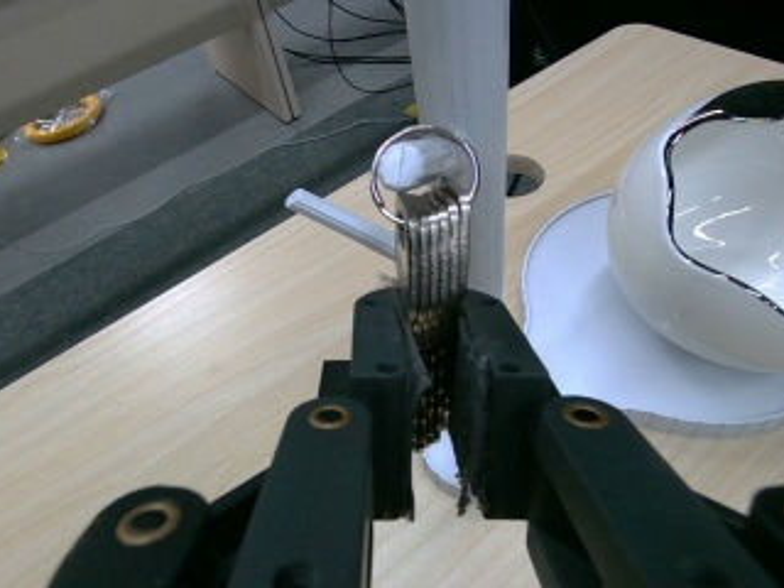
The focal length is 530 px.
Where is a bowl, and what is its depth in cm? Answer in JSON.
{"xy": [755, 221], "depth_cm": 27.7}
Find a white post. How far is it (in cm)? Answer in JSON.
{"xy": [456, 28], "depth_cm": 11.7}
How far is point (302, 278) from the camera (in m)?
0.37
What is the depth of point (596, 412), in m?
0.07
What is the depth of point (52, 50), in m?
1.24
